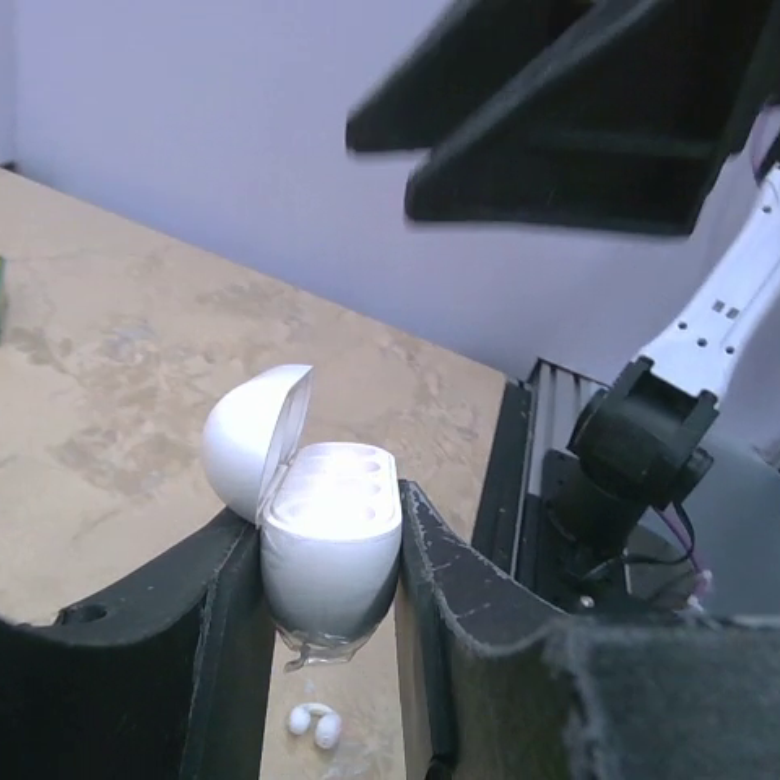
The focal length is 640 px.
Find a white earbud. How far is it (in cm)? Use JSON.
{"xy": [327, 730], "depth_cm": 32.7}
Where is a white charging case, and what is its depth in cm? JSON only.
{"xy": [324, 504], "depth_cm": 10.9}
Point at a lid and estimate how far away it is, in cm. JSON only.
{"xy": [252, 429], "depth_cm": 10.3}
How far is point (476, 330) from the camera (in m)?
0.768
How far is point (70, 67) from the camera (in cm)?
76.1
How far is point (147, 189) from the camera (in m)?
0.806
